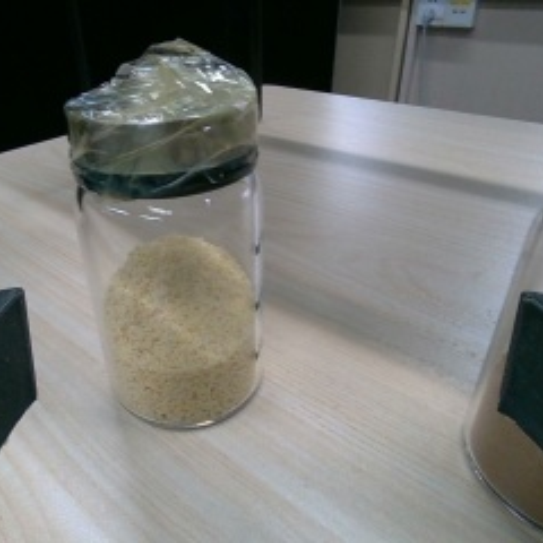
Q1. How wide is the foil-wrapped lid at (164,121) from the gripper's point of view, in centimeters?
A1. 5.1 centimeters

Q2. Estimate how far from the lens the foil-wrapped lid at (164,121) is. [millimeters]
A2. 121 millimeters

